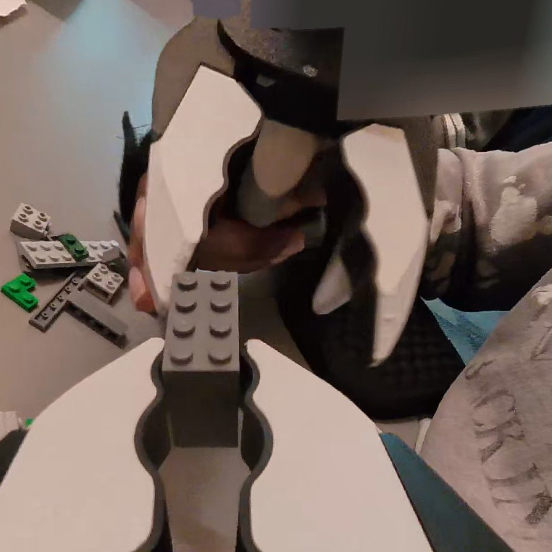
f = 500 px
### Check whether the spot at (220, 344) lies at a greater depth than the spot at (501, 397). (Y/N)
N

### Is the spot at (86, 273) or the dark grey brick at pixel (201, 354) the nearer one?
the dark grey brick at pixel (201, 354)

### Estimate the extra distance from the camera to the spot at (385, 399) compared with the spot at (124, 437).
approximately 242 millimetres

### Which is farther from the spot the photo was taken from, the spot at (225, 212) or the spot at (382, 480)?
the spot at (225, 212)

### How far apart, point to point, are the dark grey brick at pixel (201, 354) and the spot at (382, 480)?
approximately 44 millimetres

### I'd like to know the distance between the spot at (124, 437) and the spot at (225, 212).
approximately 161 millimetres

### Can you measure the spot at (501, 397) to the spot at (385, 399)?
approximately 66 millimetres

